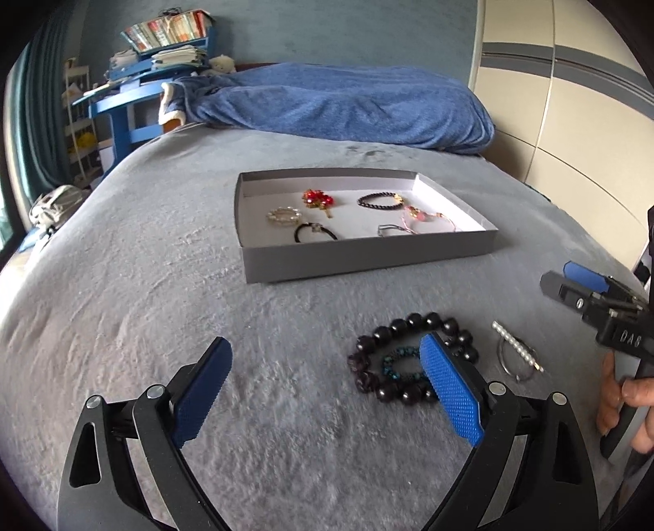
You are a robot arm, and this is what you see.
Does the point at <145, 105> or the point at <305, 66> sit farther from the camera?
point at <145, 105>
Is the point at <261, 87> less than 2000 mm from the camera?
Yes
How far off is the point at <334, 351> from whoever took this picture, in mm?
162
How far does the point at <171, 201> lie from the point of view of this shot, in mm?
310
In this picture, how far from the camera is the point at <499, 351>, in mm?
166
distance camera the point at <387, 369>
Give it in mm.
150
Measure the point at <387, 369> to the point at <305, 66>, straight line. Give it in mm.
1281
